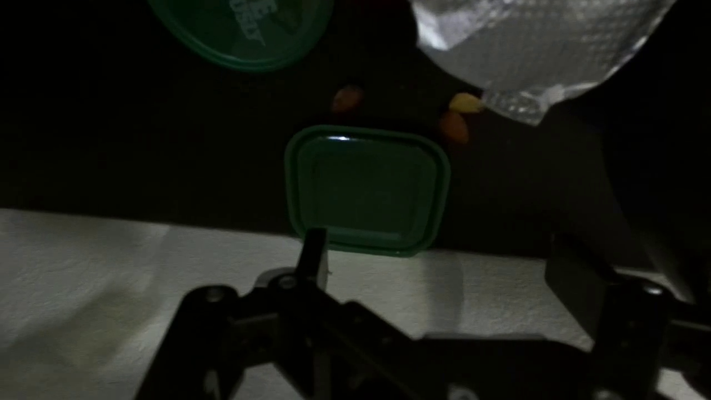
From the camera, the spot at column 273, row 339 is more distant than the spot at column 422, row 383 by 1.7 inches.
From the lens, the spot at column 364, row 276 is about 10.2 inches away.
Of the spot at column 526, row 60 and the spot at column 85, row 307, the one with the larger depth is the spot at column 85, row 307.
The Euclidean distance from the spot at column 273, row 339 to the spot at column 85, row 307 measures 7.7 inches.
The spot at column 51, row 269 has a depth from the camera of 10.3 inches.
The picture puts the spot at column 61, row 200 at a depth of 10.8 inches.
